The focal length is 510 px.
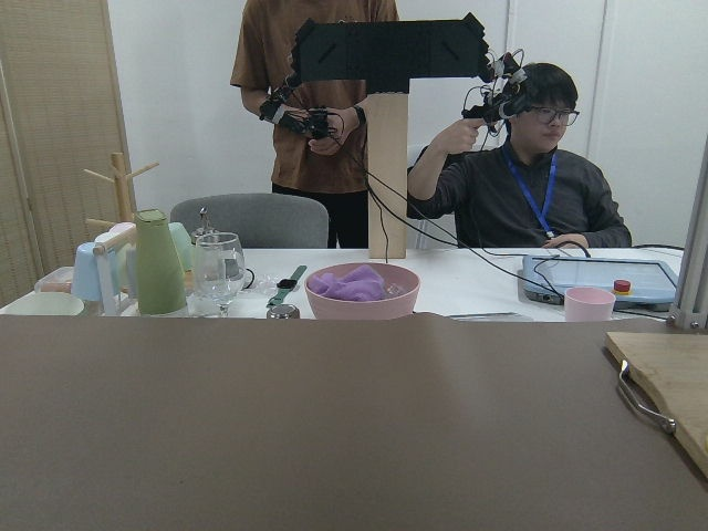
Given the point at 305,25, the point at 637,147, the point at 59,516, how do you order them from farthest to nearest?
the point at 637,147
the point at 305,25
the point at 59,516

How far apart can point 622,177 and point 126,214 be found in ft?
7.37

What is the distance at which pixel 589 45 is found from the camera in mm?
2275

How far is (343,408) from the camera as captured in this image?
0.51 m

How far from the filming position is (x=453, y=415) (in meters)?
0.49

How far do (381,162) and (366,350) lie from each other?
0.70 meters

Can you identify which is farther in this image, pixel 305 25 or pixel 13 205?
pixel 13 205

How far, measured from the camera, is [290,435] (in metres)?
0.47

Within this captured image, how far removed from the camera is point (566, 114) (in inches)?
54.50

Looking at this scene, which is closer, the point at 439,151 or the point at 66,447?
the point at 66,447

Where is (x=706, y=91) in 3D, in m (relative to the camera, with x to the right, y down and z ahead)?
(1.588, -0.801, 2.308)

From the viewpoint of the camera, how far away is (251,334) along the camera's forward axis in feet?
2.17

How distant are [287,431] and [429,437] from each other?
13.0 cm

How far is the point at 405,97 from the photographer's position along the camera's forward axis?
117.3cm

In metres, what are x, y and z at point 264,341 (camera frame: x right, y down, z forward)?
(-0.112, 0.091, 0.645)

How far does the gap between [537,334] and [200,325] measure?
0.44m

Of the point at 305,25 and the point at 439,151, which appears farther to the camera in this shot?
the point at 439,151

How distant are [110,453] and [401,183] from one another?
92.9 cm

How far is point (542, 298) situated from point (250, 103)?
108.4 centimetres

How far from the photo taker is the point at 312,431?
47.4 cm

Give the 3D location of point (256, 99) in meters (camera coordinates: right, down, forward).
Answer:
(-0.306, -0.527, 1.600)

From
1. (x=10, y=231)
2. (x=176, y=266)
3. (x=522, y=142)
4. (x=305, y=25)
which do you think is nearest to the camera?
(x=176, y=266)

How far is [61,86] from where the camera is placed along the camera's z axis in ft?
5.96
